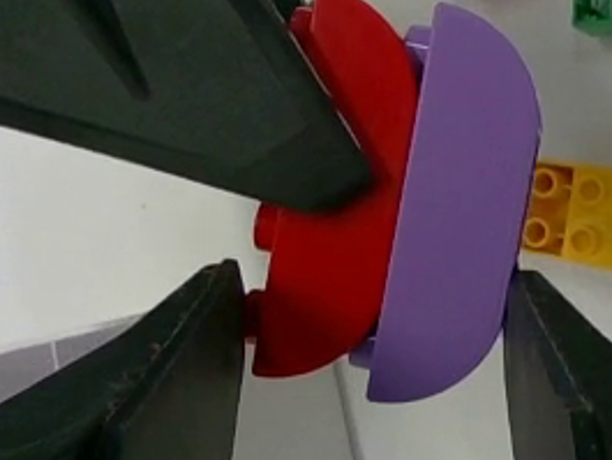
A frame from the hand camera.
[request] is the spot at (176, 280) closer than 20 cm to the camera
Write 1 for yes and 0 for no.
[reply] 0
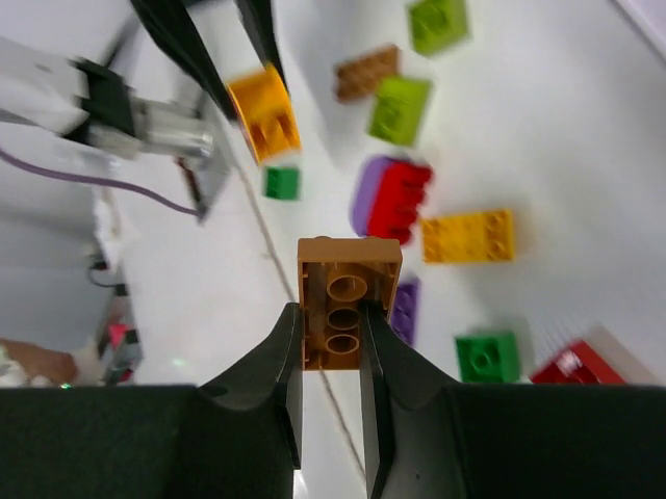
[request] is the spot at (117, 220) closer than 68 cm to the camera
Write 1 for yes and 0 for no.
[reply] 0
